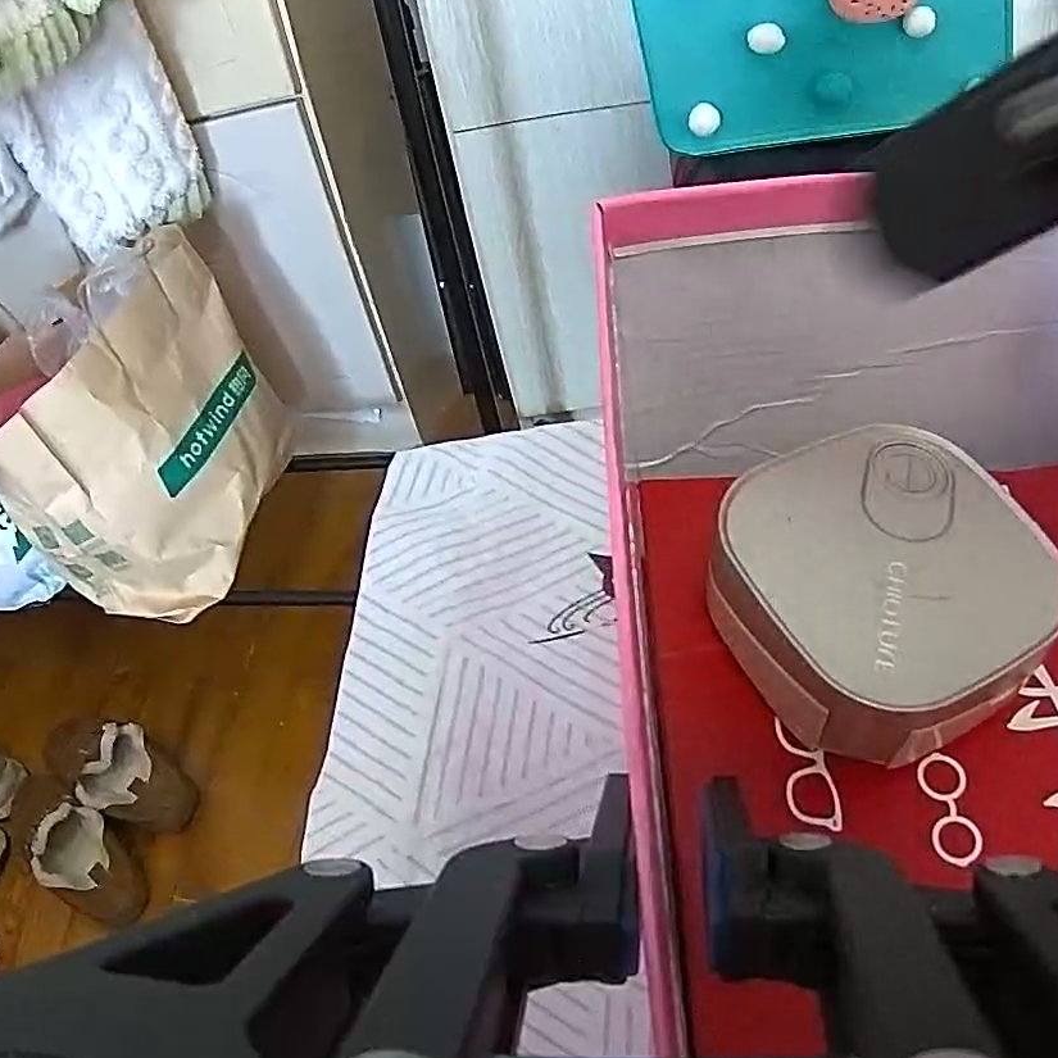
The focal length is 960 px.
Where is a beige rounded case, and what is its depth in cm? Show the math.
Position in the image: (881, 590)
Opposite edges: (751, 679), (1006, 493)
Size in the image = √((1006 − 751)² + (679 − 493)²) = 316 px
True size ≈ 7.3 cm
Distance from the camera = focal length × true size ÷ size in the image = 960 × 7.3 ÷ 316 = 22.2 cm
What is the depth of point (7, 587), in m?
0.925
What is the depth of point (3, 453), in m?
0.740
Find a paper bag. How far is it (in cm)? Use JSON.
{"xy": [140, 457], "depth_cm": 83.3}
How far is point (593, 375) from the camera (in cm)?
110.8
